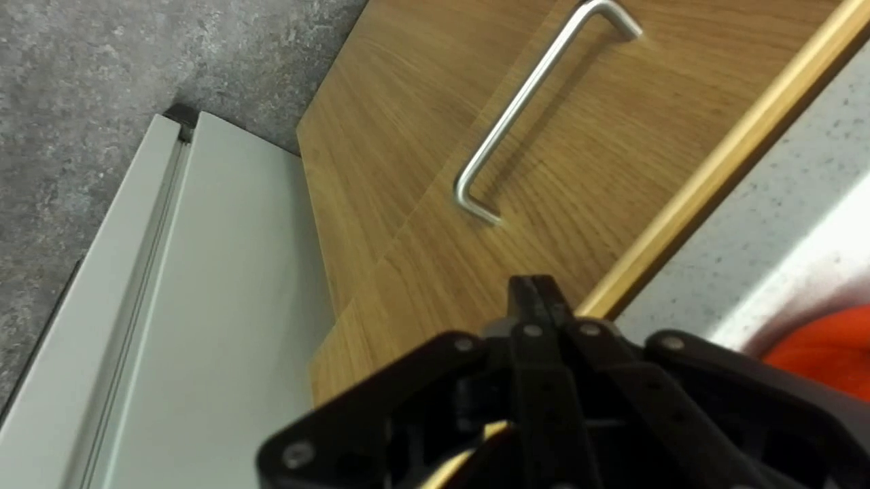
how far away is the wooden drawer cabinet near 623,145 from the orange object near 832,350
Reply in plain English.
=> Estimated: 100 millimeters.
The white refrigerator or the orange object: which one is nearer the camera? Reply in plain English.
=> That would be the orange object.
